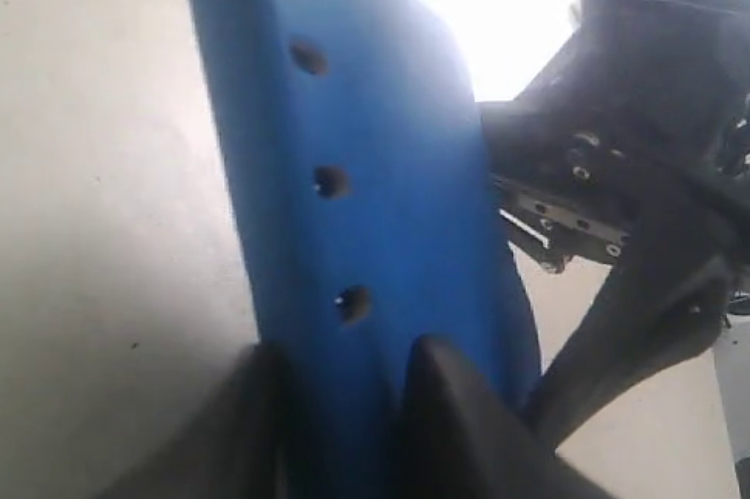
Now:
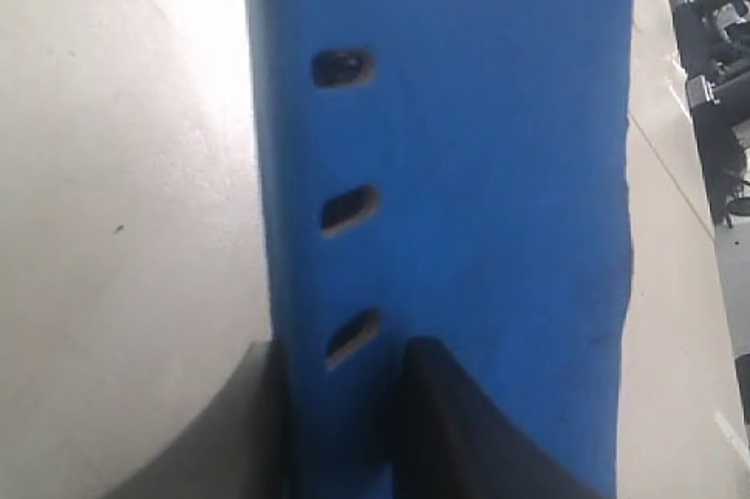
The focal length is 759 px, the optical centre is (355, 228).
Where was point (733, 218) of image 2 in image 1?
[731, 318]
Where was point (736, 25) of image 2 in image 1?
[732, 129]
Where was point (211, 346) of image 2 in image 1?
hidden
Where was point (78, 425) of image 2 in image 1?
out of view
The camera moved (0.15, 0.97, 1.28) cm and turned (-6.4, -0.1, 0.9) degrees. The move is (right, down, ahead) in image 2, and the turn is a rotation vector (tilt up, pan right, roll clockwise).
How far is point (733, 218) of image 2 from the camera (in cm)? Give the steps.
In image 1: (731, 318)
Lens distortion: small
Without the rotation = (731, 318) rotated by (6.4, 0.1, -0.9) degrees = (731, 227)
Parallax in y = 227 - 218 = 9 px, too small to triangulate
Estimated depth ≈ 110.6 cm
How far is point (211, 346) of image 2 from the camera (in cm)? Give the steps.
In image 1: hidden, so can't triangulate
Estimated depth ≈ 20.5 cm
